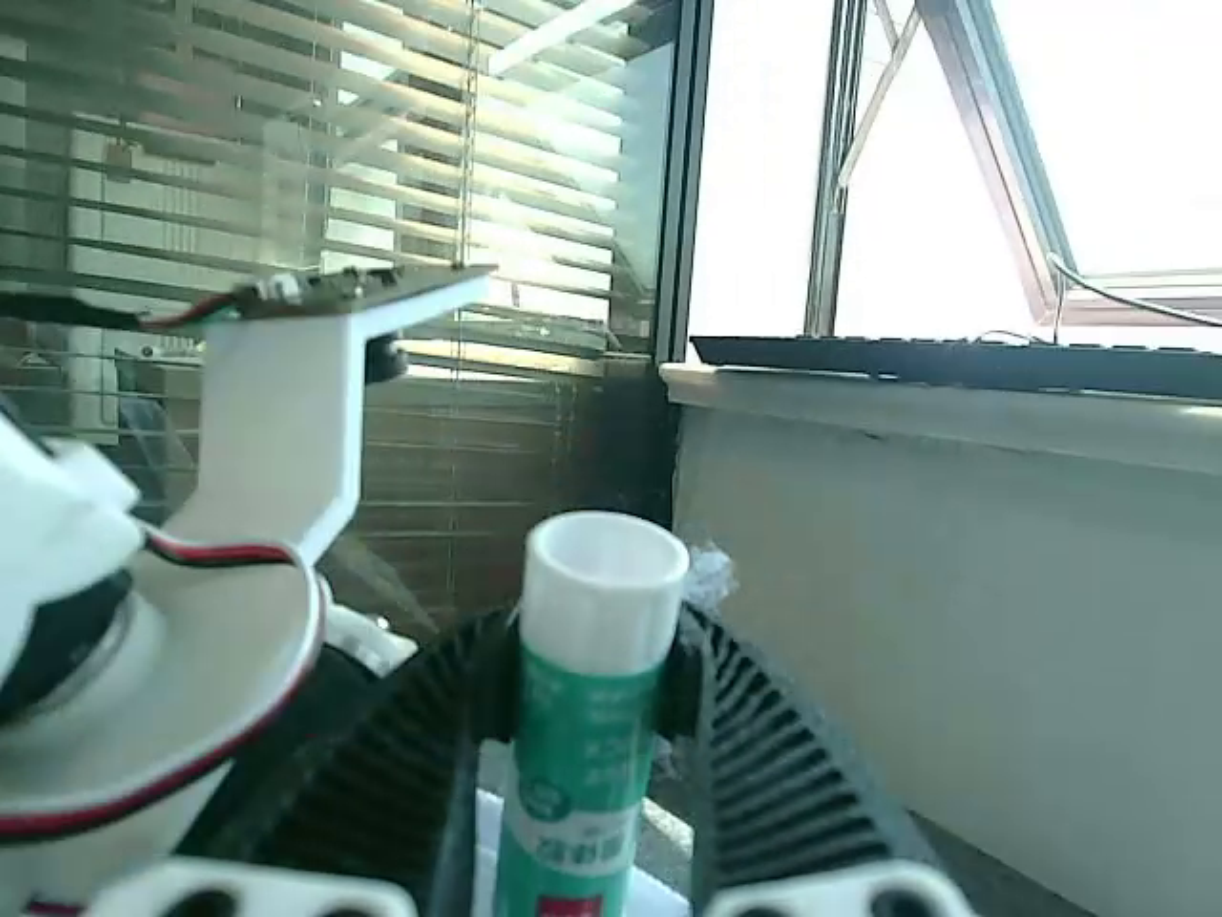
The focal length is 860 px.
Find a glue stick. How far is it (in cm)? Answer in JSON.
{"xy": [581, 765], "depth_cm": 11.2}
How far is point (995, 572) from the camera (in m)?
0.495
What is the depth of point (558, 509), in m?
0.729
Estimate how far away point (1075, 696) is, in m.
0.457
